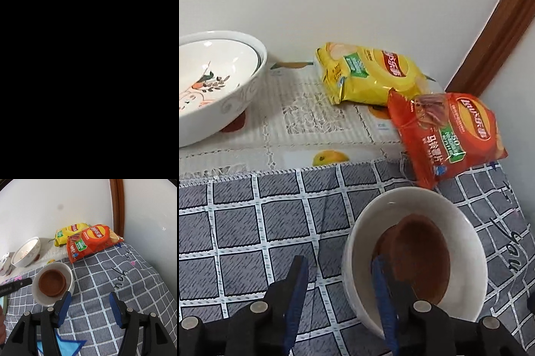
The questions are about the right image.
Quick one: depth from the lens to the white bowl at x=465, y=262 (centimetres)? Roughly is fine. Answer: 17 cm
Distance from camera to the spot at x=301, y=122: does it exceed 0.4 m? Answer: no
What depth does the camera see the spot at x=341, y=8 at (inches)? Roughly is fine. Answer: 11 in
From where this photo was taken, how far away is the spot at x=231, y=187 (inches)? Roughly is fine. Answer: 7 in
